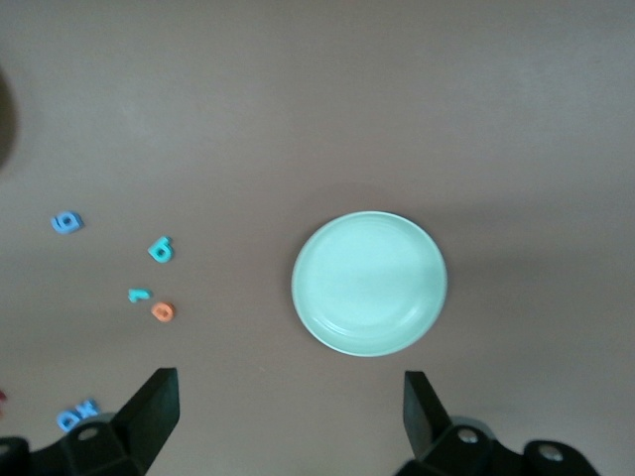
Seen from the camera, which is farther off, the spot at pixel (222, 370) or the spot at pixel (244, 96)? Answer in a sentence. Of the two, the spot at pixel (222, 370) and the spot at pixel (244, 96), the farther is the spot at pixel (222, 370).
How far is the spot at pixel (44, 293) away from the spot at pixel (149, 169)? Answer in a sentence. The actual distance between the spot at pixel (44, 293) and the spot at pixel (149, 169) is close to 23.3 cm.
Depth reading at the spot at pixel (14, 297)? Answer in a sentence. The distance from the camera to the spot at pixel (14, 297) comes out to 52.5 cm.
Could you estimate how far the spot at pixel (44, 293) is from the camera? Answer in a sentence. Seen from the camera, the spot at pixel (44, 293) lies at a depth of 52.3 cm.
What's the range from the camera to the spot at pixel (444, 239)? Answer in a sentence. The depth at the spot at pixel (444, 239) is 50.9 cm.
